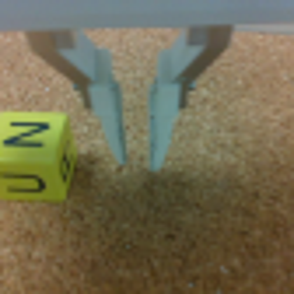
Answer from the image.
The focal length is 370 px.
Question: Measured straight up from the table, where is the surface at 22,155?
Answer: Relative to the table, the height of the surface at 22,155 is 3.4 centimeters.

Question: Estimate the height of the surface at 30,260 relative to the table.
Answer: The surface at 30,260 is 0.0 centimeters above the table.

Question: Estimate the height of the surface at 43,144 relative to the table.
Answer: The surface at 43,144 is 3.4 centimeters above the table.

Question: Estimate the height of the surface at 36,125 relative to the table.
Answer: The surface at 36,125 is 3.4 centimeters above the table.

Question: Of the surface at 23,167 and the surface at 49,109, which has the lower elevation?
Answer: The one that's lower is the surface at 49,109.

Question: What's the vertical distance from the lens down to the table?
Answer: The camera is 17.0 centimeters above the table.

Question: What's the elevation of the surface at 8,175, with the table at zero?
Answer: Measured up from the table, the surface at 8,175 is at 2.4 centimeters.

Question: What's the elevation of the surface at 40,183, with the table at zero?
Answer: The surface at 40,183 is 1.8 centimeters above the table.

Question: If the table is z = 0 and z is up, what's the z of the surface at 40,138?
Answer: The surface at 40,138 is 3.4 centimeters above the table.

